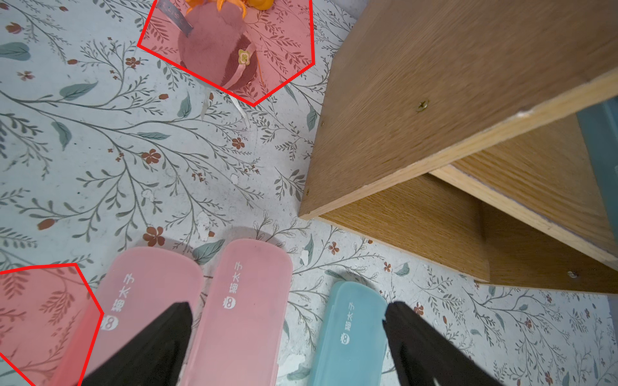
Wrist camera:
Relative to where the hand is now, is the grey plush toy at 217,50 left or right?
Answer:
Left.
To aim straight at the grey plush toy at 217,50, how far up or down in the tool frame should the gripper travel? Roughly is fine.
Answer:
4 in up.
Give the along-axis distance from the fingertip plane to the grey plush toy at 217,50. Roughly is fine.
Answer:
7 in.
